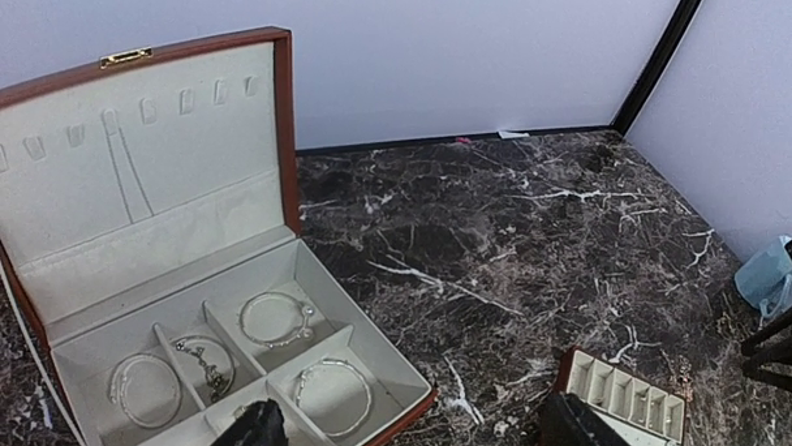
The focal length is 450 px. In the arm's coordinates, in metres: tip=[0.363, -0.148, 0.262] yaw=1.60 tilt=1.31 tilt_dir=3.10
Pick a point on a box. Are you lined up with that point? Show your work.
Box: at (175, 294)
Where the gripper would land if lowered straight down: below the picture
Offset right in the picture ≈ -0.131 m
Offset up in the picture ≈ 0.141 m
Picture right, in the arm's axes = (cos(yaw), sin(yaw)) = (cos(1.60), sin(1.60)) = (-0.029, 1.000)
Picture up, in the arm's axes = (-sin(yaw), cos(yaw)) = (-1.000, -0.029)
Move = offset right × picture right + offset up × picture up = -0.131 × (-0.029, 1.000) + 0.141 × (-1.000, -0.029) = (-0.137, -0.135) m
New position = tip + move = (0.363, -0.148) + (-0.137, -0.135) = (0.226, -0.283) m
Length of the move = √((-0.137)² + (-0.135)²) = 0.192 m
Lined up (within 0.02 m)? 0.192 ≥ 0.02, so no
